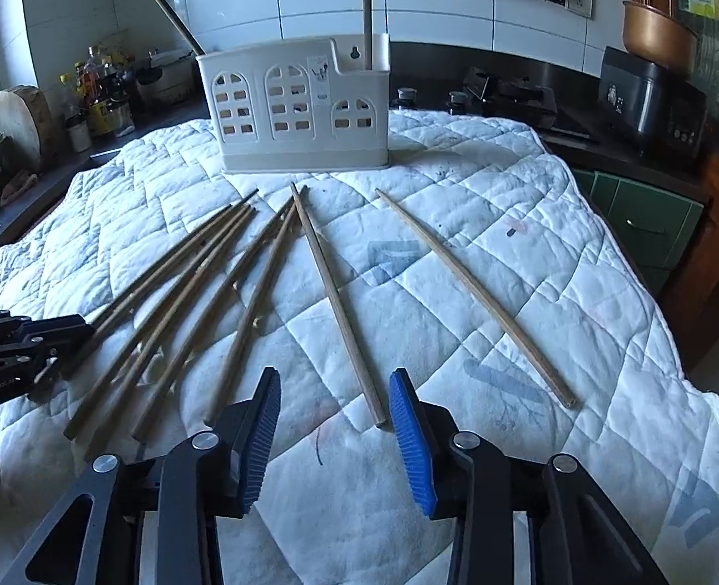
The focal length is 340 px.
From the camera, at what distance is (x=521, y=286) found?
21.7cm

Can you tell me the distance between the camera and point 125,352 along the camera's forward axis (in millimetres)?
175

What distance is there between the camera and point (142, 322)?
191 millimetres

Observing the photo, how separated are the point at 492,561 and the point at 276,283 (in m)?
0.204

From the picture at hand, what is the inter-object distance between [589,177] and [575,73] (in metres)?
0.578

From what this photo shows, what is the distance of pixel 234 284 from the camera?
0.221 meters

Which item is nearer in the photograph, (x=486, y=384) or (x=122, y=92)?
(x=486, y=384)

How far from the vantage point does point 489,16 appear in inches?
28.58

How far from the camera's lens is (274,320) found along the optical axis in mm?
201

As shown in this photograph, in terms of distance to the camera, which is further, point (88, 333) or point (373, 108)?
point (373, 108)

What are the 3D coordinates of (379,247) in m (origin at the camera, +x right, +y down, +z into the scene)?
(0.015, -0.032, 0.249)

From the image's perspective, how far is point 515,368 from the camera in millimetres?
172

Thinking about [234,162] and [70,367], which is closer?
[70,367]

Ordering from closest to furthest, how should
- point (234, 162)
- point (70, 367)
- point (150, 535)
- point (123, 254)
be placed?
point (150, 535)
point (70, 367)
point (123, 254)
point (234, 162)

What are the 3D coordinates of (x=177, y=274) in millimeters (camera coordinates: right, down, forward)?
(-137, -13, 232)

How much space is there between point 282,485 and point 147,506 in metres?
0.084

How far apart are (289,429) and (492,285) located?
15.6 cm

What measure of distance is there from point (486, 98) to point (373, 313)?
0.712 metres

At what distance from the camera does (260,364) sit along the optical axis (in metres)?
0.178

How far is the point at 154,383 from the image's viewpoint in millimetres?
165

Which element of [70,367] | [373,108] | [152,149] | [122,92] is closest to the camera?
[70,367]

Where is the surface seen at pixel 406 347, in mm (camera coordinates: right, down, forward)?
(26, 30, 186)

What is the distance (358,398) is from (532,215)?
23.3cm
